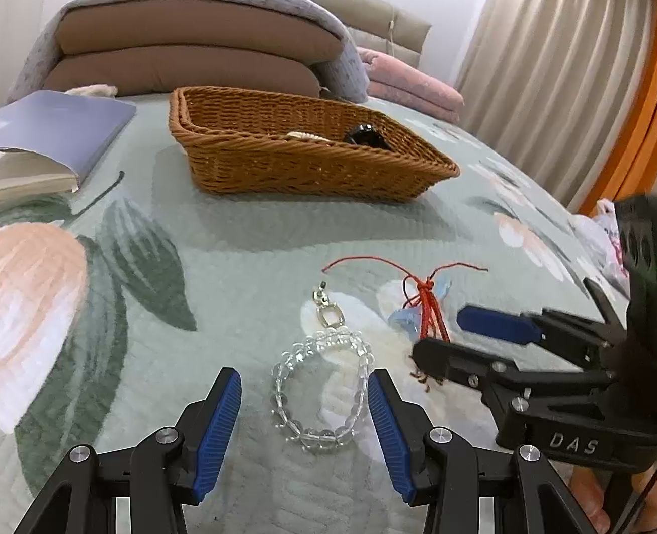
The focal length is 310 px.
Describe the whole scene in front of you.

I'm looking across a bed with a pale green floral cover, where a clear beaded bracelet lies between my black, blue-padded gripper fingers. Just beyond it are a knotted red cord and a brown wicker basket, and another black gripper reaches in from the right. Folded brown bedding, a pink folded item, a purple-covered book and beige curtains are farther back.

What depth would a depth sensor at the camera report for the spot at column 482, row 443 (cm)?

14.1

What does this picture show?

It shows a clear beaded bracelet, a red cord and a wicker basket on a floral bedspread, with black gripper fingers in the foreground.

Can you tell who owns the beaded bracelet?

No, I can't tell.

